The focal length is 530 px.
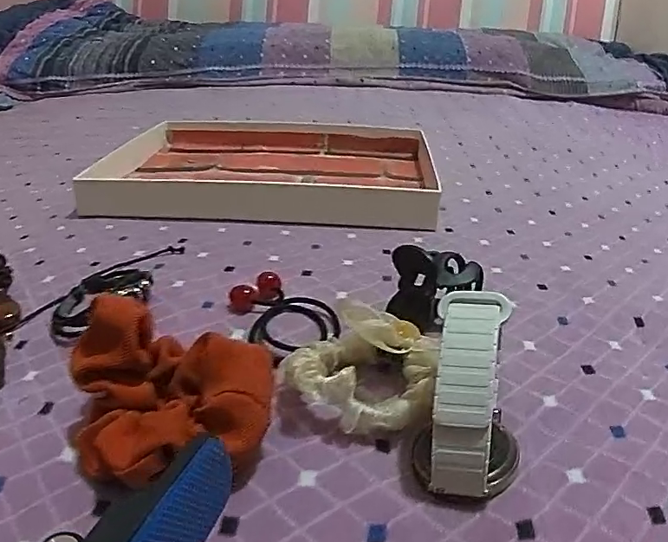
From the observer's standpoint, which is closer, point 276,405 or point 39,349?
point 276,405

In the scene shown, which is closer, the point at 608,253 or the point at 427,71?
the point at 608,253

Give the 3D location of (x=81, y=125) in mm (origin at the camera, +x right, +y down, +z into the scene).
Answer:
(-463, -257, 863)

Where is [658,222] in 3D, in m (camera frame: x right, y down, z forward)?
(0.325, -0.052, 0.469)

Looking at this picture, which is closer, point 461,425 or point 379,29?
point 461,425

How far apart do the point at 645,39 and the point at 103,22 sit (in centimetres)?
180.3

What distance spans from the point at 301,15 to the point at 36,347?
175.9cm

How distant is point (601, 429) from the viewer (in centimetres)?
21.1

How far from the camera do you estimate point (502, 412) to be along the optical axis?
0.746 feet

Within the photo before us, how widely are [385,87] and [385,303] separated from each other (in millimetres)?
995

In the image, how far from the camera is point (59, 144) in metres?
0.75

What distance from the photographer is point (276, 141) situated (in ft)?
2.14

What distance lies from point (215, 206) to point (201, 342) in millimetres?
252

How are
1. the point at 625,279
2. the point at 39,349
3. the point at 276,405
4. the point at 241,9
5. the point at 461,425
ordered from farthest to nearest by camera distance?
the point at 241,9 → the point at 625,279 → the point at 39,349 → the point at 276,405 → the point at 461,425

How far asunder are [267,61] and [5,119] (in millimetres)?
633

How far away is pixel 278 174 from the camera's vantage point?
1.841 feet

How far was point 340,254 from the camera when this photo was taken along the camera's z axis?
393mm

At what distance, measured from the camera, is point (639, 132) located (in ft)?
3.04

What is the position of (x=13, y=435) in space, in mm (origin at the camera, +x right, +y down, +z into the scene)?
(-154, 73, 209)

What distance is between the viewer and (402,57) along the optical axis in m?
1.21

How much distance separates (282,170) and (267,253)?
20.6 cm

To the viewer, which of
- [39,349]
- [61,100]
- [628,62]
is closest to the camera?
[39,349]

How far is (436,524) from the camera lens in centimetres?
17.6
